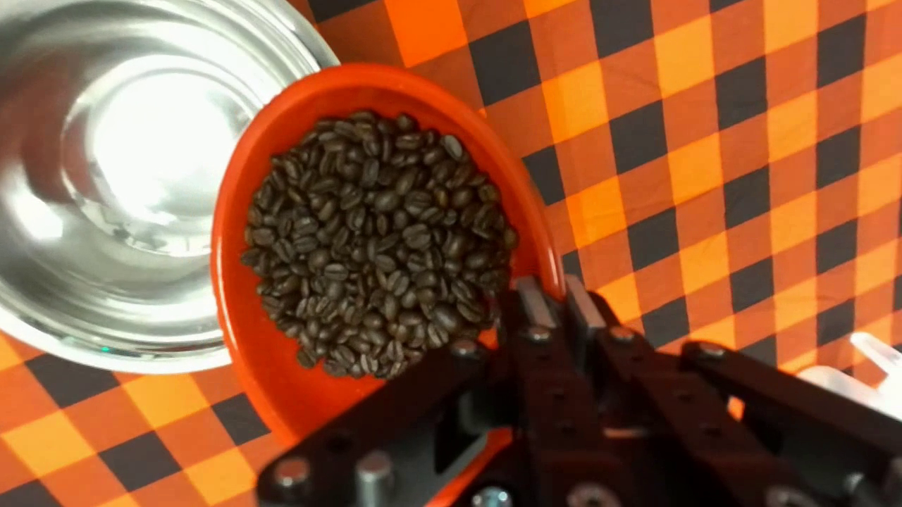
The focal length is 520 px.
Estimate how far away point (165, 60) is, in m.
0.269
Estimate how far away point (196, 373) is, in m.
0.362
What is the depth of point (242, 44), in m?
0.251
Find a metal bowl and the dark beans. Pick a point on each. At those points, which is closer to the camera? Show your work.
Metal bowl: at (168, 134), depth: about 29.4 cm
Dark beans: at (380, 246), depth: about 20.9 cm
Depths: 20.9 < 29.4
Closer: dark beans
